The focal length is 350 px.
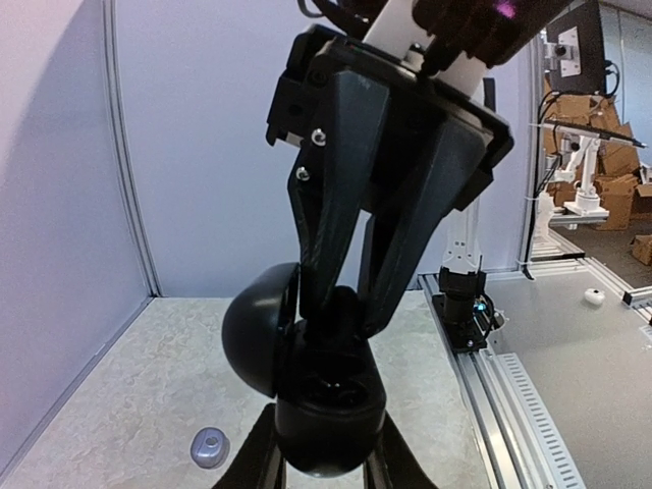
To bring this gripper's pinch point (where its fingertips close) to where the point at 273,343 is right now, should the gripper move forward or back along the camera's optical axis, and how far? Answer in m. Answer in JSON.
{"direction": "back", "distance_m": 0.022}

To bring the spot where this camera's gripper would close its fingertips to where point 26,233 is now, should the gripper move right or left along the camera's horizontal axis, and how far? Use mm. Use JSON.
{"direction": "left", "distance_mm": 550}

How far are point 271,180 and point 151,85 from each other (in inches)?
15.67

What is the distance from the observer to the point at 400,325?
682mm

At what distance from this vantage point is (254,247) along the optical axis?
86.5 cm

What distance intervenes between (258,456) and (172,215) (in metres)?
0.882

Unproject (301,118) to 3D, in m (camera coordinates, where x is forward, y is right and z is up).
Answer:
(0.146, -0.010, 0.053)

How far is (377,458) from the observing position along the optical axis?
2.67 inches

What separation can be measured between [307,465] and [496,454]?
1.488 ft

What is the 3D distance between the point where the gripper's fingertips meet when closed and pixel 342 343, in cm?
2.5

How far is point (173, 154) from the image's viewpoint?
2.599ft

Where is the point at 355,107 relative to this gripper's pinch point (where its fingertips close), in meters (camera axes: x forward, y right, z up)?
(0.012, 0.010, 0.095)

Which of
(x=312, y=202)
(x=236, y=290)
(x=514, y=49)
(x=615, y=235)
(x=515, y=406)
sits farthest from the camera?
(x=615, y=235)

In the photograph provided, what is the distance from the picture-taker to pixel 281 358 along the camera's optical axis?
0.245 feet

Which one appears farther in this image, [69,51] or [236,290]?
[236,290]

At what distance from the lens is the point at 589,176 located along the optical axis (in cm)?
109.4

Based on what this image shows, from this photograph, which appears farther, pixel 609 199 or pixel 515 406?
pixel 609 199

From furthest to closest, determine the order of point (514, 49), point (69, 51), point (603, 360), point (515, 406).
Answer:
point (69, 51), point (603, 360), point (515, 406), point (514, 49)

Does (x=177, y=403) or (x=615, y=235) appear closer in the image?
(x=177, y=403)

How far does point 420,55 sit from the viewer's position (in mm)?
123

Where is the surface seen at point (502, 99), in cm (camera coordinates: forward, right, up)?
(69.3, 41.9, 32.9)

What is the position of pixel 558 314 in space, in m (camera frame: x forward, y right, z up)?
(0.629, 0.514, -0.162)

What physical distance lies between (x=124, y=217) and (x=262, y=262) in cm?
39.3

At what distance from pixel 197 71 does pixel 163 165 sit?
0.819ft

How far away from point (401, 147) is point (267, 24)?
0.714 metres

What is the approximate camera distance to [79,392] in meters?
0.508

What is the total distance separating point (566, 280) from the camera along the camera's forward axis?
747 millimetres
